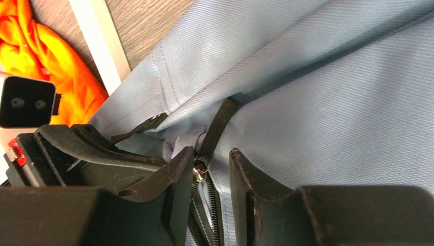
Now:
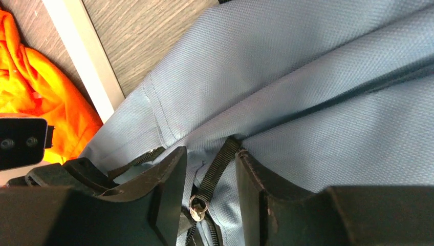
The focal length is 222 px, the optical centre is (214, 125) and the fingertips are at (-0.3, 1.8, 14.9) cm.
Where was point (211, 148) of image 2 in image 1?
[213, 109]
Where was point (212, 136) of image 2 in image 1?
[215, 97]
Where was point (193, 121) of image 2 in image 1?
[198, 83]
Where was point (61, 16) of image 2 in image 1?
out of view
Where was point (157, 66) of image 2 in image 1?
[167, 33]
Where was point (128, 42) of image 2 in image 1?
[139, 16]
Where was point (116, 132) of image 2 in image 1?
[122, 102]
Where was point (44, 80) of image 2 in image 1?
[54, 55]
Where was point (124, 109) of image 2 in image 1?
[132, 78]
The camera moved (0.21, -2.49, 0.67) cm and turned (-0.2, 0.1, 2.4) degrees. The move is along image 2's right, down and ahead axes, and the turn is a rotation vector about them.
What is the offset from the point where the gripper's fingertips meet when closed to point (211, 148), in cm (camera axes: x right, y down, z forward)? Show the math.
Same point in image 1: (213, 109)
Lens distortion: small
With the camera's turn undone = (213, 109) rotated by (0.2, -0.1, -2.4) degrees = (212, 108)
Shift in y = 108 - 148 = -40 px
Pixels from centre = 108 - 125 = -17 px
Depth = (focal length × move down - pixels from centre × move ahead) / shift = (222 × (-2.49) - (-17) × 0.67) / (-40) = (-552.78 - (-11.39)) / (-40) = -541.39 / (-40) = 13.5 cm
Right of the camera = (x - centre x) × depth / focal length = (211 - 214) × 13.5 / 222 = -0.2 cm
Down from the camera = (y - centre y) × depth / focal length = (148 - 125) × 13.5 / 222 = 1.4 cm
From the fingertips = (right, down, depth) - fingertips = (-0.2, 1.4, 13.5) - (-0.3, 1.8, 14.9) = (0.1, -0.4, -1.4) cm
Would the fingertips close on that exact spot? maybe
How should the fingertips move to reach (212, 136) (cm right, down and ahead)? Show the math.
Same point in image 1: (215, 97)
Lens distortion: small
With the camera's turn undone = (215, 97) rotated by (0.2, -0.1, -2.4) degrees = (213, 96)
Shift in y = 96 - 136 = -40 px
Pixels from centre = 96 - 125 = -29 px
Depth = (focal length × move down - pixels from centre × move ahead) / shift = (222 × (-2.49) - (-29) × 0.67) / (-40) = (-552.78 - (-19.43)) / (-40) = -533.35 / (-40) = 13.3 cm
Right of the camera = (x - centre x) × depth / focal length = (212 - 214) × 13.3 / 222 = -0.1 cm
Down from the camera = (y - centre y) × depth / focal length = (136 - 125) × 13.3 / 222 = 0.7 cm
From the fingertips = (right, down, depth) - fingertips = (-0.1, 0.7, 13.3) - (-0.3, 1.8, 14.9) = (0.2, -1.1, -1.6) cm
Would the fingertips close on that exact spot? no
